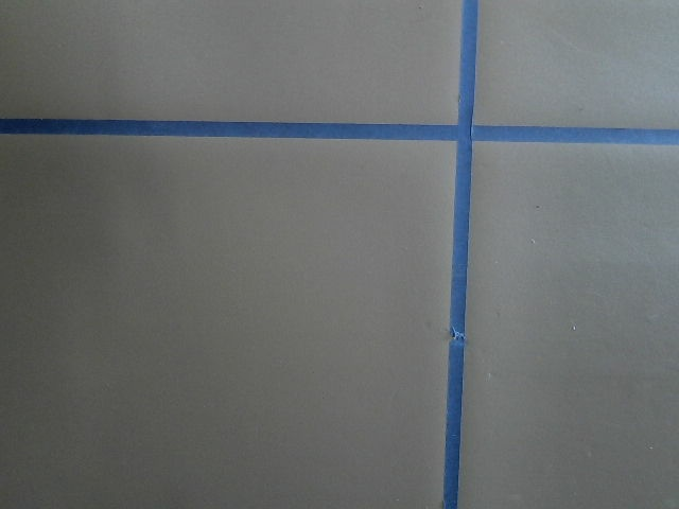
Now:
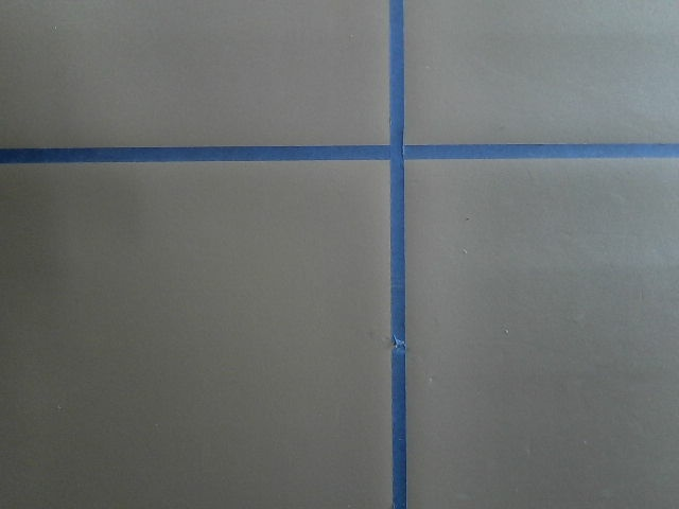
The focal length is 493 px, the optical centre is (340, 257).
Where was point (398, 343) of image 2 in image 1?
[457, 334]
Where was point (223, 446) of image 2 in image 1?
[271, 432]
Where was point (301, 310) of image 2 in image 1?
[357, 296]
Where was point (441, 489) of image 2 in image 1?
[495, 488]
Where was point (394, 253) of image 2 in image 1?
[456, 241]
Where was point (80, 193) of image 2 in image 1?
[133, 167]
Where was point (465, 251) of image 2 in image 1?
[533, 241]
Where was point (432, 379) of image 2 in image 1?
[491, 374]
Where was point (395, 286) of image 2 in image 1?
[456, 276]
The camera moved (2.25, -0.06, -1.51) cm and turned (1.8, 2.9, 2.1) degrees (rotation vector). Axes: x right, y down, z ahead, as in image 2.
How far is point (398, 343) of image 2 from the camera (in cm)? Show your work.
Same point in image 1: (457, 334)
Lens distortion: small
Corrected for the turn = (457, 334) rotated by (-1.8, -2.9, -2.1) degrees = (434, 345)
Parallax in x = 434 − 398 = 36 px
Pixels from centre = 434 − 340 = 94 px
Depth = (focal length × move right − pixels from centre × move ahead) ÷ parallax = (493 × 2.25 − 94 × (-1.51)) ÷ 36 = (1109.25 − (-141.94)) ÷ 36 = 1251.19 ÷ 36 = 34.8 cm
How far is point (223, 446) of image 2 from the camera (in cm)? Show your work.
Same point in image 1: (271, 432)
Lens distortion: small
Corrected for the turn = (271, 432) rotated by (-1.8, -2.9, -2.1) degrees = (251, 454)
Parallax in x = 251 − 223 = 28 px
Pixels from centre = 251 − 340 = -89 px
Depth = (focal length × move right − pixels from centre × move ahead) ÷ parallax = (493 × 2.25 − (-89) × (-1.51)) ÷ 28 = (1109.25 − 134.39) ÷ 28 = 974.86 ÷ 28 = 34.8 cm
